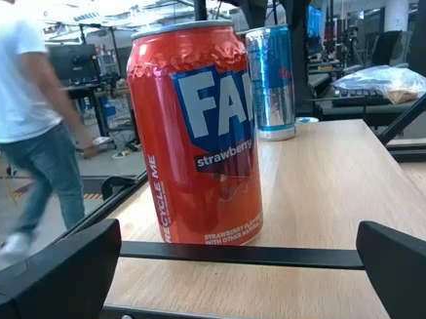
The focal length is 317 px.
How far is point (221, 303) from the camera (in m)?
0.150
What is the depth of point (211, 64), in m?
0.146
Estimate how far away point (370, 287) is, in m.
0.146
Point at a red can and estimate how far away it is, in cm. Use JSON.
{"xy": [193, 137], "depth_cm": 15.5}
